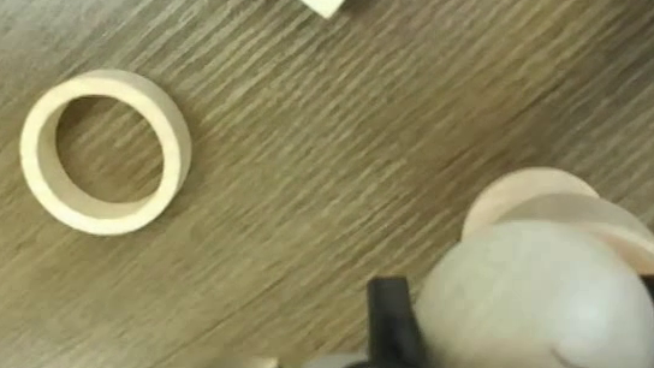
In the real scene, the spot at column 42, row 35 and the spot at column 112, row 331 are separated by 85 millimeters, point to point.
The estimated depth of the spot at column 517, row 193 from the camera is 225 millimeters.
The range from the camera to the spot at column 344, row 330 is 252 millimeters.
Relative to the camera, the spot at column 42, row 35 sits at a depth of 236 millimeters.
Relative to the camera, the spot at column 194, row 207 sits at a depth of 246 millimeters.
